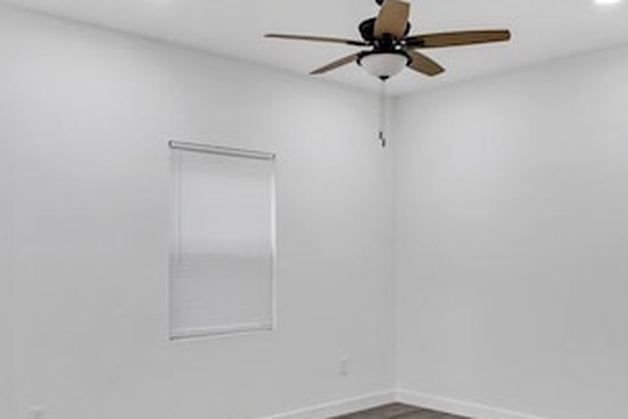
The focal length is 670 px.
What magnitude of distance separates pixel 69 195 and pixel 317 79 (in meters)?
2.34

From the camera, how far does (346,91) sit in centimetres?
591

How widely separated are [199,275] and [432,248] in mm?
2170

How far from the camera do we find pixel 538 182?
5199 mm

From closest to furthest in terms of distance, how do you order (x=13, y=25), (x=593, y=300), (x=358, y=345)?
1. (x=13, y=25)
2. (x=593, y=300)
3. (x=358, y=345)

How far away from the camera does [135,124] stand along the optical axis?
4.58m

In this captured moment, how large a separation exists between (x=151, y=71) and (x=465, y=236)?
286 cm

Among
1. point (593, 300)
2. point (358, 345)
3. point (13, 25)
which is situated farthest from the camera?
point (358, 345)

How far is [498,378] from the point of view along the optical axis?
5350mm

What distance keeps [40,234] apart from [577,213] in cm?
375

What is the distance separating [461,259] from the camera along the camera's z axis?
18.6ft

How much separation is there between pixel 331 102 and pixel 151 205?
1951 millimetres

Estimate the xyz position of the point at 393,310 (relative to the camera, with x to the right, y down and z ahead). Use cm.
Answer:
(75, 95, 618)

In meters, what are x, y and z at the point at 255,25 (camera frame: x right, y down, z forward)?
(-0.37, -1.18, 4.39)

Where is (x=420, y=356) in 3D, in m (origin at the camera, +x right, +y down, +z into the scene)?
(0.98, 1.34, 5.97)

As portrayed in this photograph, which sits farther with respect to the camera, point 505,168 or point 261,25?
point 505,168

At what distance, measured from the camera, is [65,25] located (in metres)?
4.31

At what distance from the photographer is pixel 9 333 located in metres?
3.95

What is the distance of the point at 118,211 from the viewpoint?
4.46 meters

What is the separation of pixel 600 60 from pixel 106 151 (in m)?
3.55

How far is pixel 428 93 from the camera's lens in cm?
602

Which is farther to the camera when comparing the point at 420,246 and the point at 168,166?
the point at 420,246
